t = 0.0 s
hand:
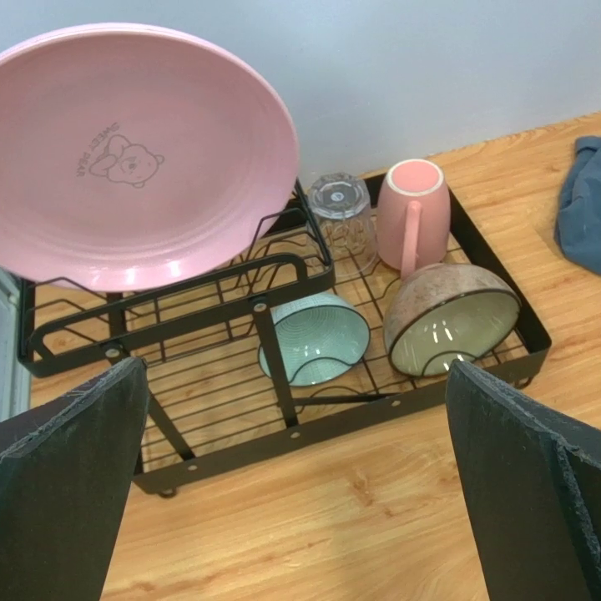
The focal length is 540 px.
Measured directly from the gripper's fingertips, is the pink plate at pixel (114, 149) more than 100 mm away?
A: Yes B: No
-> A: Yes
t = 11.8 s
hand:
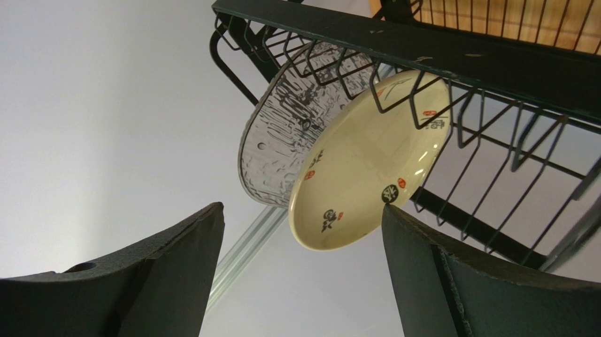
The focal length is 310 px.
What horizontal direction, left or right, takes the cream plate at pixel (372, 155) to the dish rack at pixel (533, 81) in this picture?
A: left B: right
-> B: right
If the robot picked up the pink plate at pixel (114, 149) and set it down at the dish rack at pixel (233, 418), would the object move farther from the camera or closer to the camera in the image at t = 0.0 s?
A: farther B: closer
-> A: farther
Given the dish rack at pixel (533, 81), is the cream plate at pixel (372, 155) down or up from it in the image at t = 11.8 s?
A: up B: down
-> B: down
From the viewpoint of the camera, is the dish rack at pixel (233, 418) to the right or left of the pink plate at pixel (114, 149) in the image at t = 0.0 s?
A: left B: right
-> B: right
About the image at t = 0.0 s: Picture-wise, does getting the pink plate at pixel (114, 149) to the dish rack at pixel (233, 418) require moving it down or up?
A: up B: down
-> B: down
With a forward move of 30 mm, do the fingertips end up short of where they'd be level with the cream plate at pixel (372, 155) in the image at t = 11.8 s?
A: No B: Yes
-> B: Yes
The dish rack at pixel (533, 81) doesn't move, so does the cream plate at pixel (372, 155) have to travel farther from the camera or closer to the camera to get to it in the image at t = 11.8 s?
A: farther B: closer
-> B: closer
